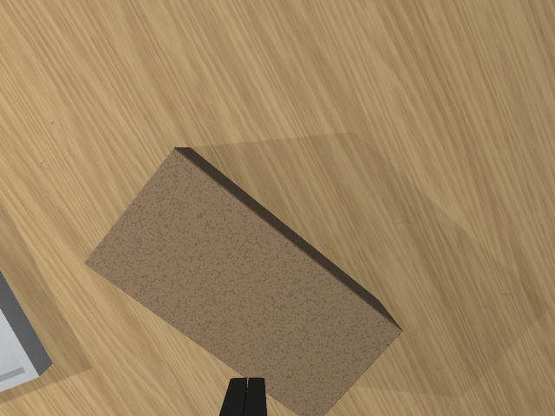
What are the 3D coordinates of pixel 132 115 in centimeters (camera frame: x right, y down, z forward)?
(-9.7, -6.2, 23.2)

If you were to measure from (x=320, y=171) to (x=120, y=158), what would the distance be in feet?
0.452

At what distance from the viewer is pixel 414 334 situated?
0.269 metres

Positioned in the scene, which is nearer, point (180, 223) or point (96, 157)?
point (180, 223)

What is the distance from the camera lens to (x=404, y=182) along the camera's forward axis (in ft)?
0.816

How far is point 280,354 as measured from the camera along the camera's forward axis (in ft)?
0.706

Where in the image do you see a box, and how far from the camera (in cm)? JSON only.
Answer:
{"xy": [244, 285], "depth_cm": 20.7}

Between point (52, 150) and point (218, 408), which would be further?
point (218, 408)

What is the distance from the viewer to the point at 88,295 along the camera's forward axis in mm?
251

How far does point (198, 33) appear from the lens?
226mm

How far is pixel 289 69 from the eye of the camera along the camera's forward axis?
0.762 feet

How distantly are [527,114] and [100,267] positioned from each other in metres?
0.299

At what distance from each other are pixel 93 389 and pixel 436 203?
0.292 m

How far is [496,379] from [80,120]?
1.205 ft

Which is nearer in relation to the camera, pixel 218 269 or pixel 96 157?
pixel 218 269

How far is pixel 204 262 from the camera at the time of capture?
0.203 metres

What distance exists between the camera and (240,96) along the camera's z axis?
234 mm

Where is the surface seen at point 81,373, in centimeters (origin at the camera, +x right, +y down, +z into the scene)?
(-14.7, 12.5, 26.1)
